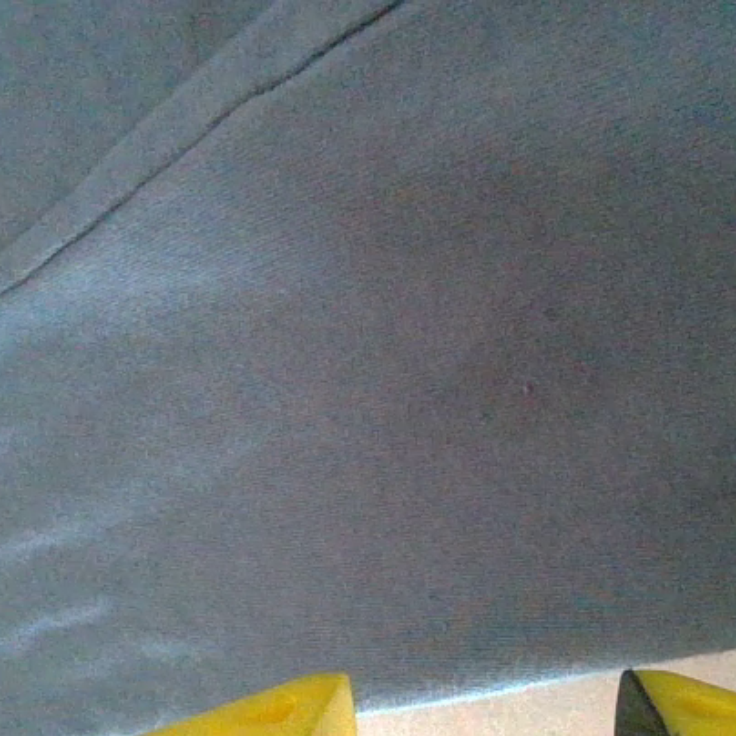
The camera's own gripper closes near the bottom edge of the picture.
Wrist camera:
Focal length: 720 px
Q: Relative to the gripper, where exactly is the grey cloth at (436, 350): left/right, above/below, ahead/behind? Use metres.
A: 0.008 meters left, 0.032 meters up and 0.048 meters forward to get there.
